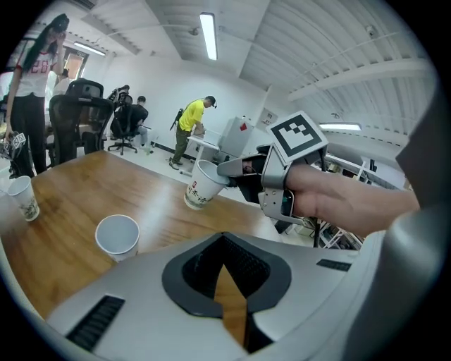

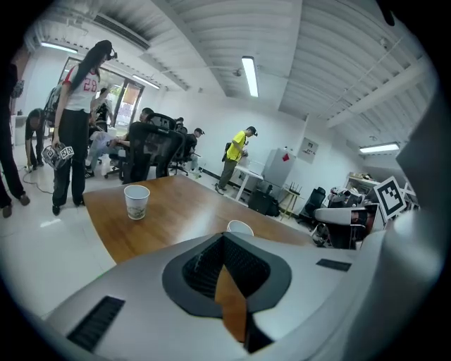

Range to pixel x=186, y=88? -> approx. 11.0 feet
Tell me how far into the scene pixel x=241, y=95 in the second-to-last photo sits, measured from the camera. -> approx. 8.1 feet
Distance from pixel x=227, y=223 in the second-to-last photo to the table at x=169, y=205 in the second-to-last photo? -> approx. 0.7 feet
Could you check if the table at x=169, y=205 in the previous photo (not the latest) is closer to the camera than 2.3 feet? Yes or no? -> yes
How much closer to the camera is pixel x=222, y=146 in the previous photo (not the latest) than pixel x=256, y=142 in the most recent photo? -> 1.9 feet
